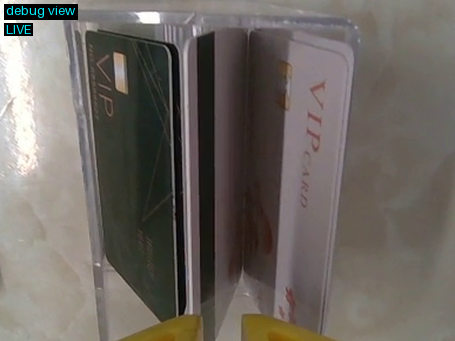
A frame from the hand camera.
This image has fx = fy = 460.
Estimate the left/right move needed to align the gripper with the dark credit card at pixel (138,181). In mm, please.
Approximately 25mm to the left.

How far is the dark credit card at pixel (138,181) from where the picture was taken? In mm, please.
Maybe 139mm.

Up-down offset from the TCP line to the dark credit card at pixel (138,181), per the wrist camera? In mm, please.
7mm up in the wrist view.

